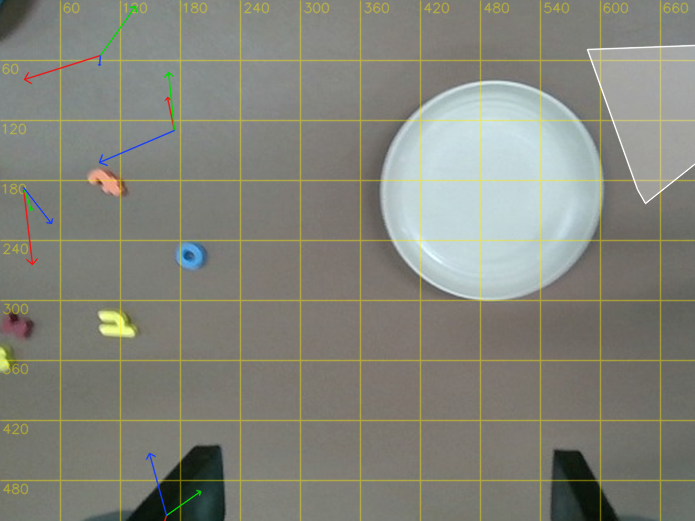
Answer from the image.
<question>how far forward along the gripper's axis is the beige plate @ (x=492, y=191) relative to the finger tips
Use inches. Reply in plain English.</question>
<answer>14.6 in along the approach axis.</answer>
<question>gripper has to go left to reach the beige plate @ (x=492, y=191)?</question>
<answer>No.</answer>
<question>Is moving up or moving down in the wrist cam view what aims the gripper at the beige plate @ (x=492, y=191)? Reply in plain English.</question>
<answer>Head up to aim at the beige plate @ (x=492, y=191).</answer>
